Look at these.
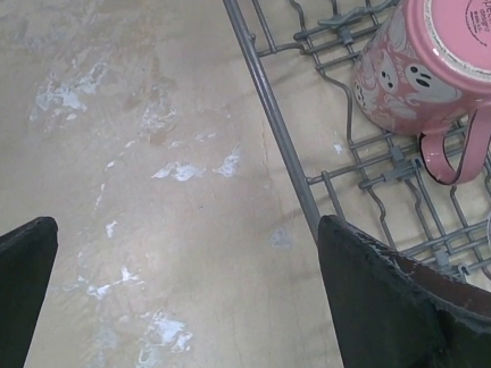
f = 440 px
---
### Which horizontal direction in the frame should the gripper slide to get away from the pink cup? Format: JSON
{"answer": "left"}

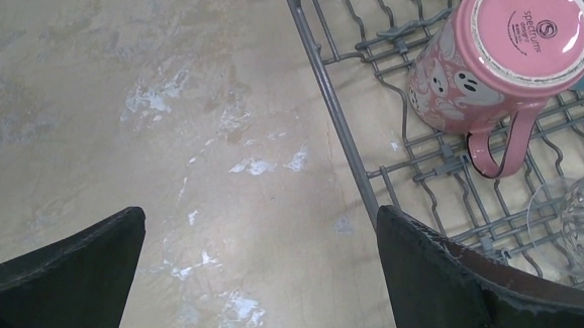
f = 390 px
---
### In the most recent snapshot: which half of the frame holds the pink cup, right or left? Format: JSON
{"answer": "right"}

